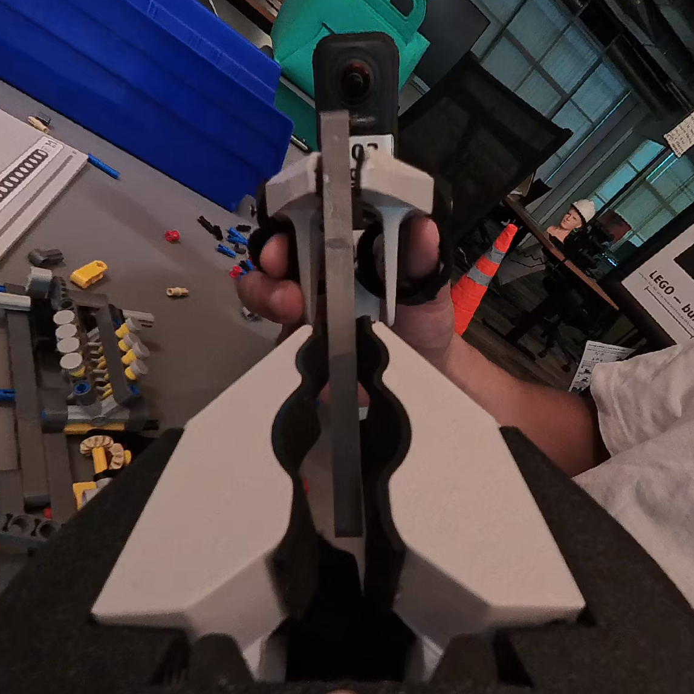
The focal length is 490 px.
Prompt: What's the distance between the blue bin located at [70, 11] and the long flat dark grey beam located at [343, 338] (cm)? Format: JSON
Response: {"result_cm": 37.4}

Prompt: Length of the straight line joining the surface at [11, 465] and the surface at [401, 538] (cm)? Format: JSON
Response: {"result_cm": 17.8}

Prompt: Along the viewing direction, how far away is the long flat dark grey beam located at [343, 338] (cm)? Format: JSON
Response: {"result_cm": 13.6}

Prompt: distance camera the blue bin located at [70, 11]
I need it in cm. Format: JSON
Response: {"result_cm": 36.0}

Prompt: What is the depth value of the surface at [354, 505] (cm)? Format: JSON
Response: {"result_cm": 13.6}

Prompt: how about the surface at [681, 395], is it farther than 20 cm from the camera
Format: JSON
Response: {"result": true}

